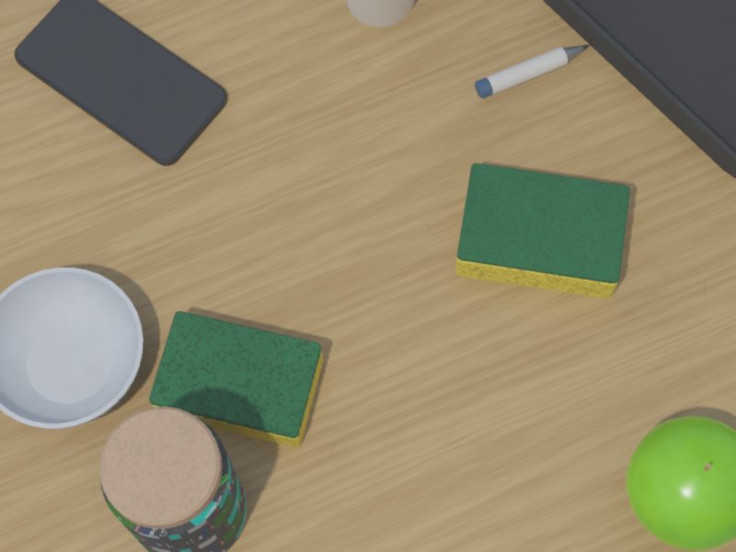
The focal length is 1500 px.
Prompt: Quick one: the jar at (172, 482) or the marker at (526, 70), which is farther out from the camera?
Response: The marker, I'd say.

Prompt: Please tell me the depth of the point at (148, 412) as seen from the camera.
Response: Its depth is about 85.9 centimetres.

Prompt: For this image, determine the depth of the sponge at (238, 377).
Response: Close to 97.2 centimetres.

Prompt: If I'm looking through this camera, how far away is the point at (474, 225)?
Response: Estimated at 100.0 centimetres.

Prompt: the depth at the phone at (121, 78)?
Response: Estimated at 107.5 centimetres.

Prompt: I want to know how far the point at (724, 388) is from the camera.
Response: Maybe 99.7 centimetres.

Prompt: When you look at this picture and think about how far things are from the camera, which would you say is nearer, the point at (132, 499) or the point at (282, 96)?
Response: The point at (132, 499), I think.

